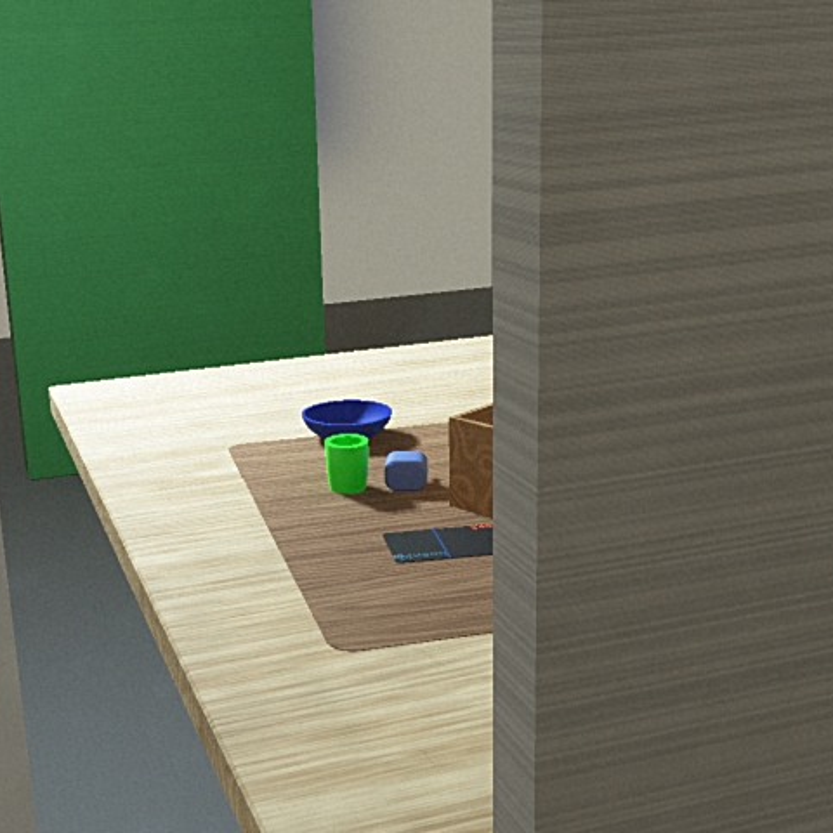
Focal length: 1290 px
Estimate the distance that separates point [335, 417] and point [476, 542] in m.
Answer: 0.30 m
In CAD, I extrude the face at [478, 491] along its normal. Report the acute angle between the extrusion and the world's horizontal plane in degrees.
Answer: 0 deg
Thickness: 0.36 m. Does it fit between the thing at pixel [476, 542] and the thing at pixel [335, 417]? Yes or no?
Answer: No
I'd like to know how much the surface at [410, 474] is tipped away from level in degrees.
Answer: 90 deg
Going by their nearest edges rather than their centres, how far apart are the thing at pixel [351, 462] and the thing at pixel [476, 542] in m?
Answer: 0.09 m
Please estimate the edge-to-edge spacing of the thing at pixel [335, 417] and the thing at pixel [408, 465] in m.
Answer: 0.07 m
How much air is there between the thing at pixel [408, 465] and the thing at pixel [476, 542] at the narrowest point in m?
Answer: 0.08 m
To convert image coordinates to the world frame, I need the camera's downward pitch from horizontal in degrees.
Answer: 17 deg
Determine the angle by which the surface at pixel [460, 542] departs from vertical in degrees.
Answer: 90 deg
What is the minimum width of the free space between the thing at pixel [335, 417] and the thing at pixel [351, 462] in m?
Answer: 0.08 m
